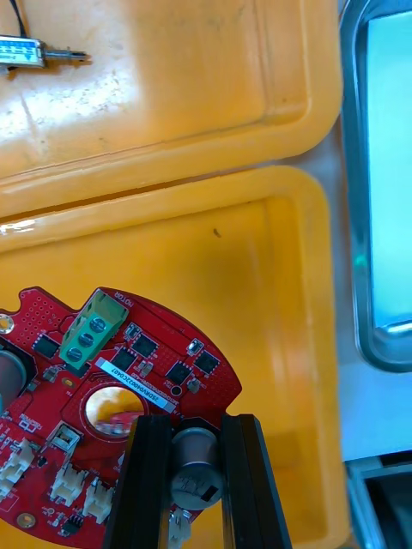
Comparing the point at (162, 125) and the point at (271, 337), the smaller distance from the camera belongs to the point at (162, 125).
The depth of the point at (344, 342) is 279 mm.
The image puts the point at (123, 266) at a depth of 251 mm.
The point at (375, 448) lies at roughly 319 mm from the camera.
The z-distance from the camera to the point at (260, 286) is 260 mm.
